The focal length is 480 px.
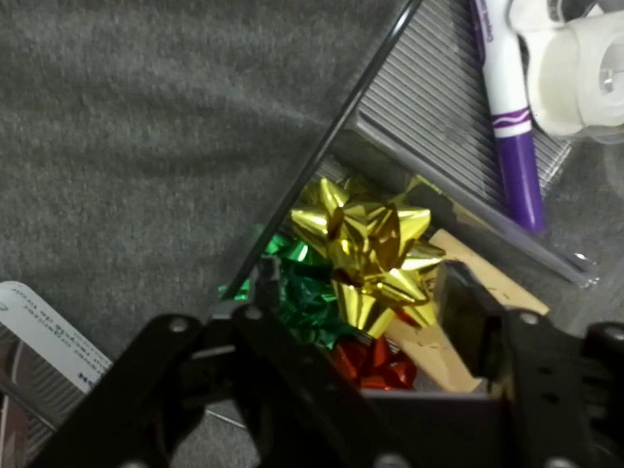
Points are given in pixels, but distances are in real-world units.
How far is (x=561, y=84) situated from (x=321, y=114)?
93mm

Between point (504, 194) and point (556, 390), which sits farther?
point (504, 194)

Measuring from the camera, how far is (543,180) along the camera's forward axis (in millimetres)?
217

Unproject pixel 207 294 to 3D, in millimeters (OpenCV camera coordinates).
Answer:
(-47, 27, 213)

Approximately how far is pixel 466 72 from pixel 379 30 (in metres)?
0.041

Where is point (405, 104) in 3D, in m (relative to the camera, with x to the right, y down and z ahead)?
(0.039, -0.054, 0.203)

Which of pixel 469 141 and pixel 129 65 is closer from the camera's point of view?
pixel 129 65

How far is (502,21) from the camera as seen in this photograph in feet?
0.617

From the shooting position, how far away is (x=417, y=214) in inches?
6.88

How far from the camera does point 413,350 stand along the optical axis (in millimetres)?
189

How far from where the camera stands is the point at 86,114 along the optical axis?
184 mm

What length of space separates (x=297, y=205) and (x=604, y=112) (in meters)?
0.125

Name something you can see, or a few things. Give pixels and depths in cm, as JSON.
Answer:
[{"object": "green bow", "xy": [309, 298], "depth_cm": 19.6}, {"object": "purple marker", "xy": [510, 137], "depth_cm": 20.1}, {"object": "shiny gold bow", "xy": [370, 244], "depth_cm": 17.0}, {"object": "red bow", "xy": [374, 363], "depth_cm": 20.0}]

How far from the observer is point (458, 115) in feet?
0.688

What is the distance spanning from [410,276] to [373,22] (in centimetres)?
10.6

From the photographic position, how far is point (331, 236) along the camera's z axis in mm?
174

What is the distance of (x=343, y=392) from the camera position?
8.8 cm

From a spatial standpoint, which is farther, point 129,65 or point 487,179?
point 487,179
